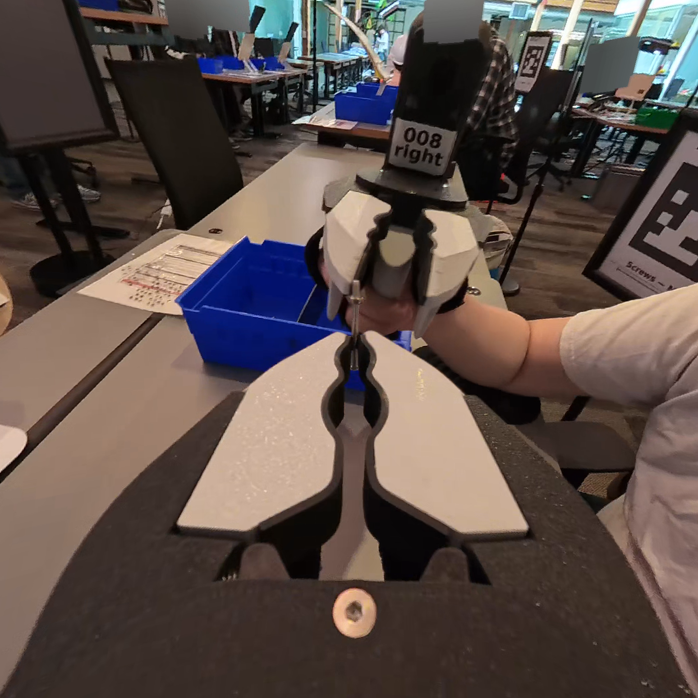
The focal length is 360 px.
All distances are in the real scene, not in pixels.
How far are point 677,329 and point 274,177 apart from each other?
1310 millimetres

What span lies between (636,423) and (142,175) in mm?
4008

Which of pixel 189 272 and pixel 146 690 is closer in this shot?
pixel 146 690

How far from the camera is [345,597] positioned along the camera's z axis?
0.051 m

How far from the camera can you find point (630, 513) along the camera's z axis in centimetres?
37.8

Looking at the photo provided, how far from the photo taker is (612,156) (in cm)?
481.4

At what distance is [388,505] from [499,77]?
7.509ft

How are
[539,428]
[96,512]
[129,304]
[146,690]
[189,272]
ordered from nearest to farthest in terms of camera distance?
[146,690] < [96,512] < [539,428] < [129,304] < [189,272]

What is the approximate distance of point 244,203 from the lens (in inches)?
43.52

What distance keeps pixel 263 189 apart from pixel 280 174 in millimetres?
185

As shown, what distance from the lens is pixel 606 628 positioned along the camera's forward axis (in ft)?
0.164

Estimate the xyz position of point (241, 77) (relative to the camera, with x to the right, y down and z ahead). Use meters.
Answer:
(-0.993, -2.502, 3.447)

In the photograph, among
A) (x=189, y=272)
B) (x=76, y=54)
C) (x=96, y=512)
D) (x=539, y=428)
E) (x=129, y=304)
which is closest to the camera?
(x=96, y=512)

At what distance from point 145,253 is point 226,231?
0.787 feet

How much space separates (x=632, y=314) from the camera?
36.1 centimetres

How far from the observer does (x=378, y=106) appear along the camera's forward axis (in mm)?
1795

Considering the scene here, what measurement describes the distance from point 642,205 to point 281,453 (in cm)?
85.4

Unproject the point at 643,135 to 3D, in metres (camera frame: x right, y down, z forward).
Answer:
(2.845, -2.066, 3.489)

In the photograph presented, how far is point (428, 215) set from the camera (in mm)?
195

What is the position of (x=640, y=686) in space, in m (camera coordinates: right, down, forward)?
(0.037, 0.043, 0.044)

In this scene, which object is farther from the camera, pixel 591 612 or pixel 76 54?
pixel 76 54

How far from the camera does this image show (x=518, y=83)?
236.2 cm
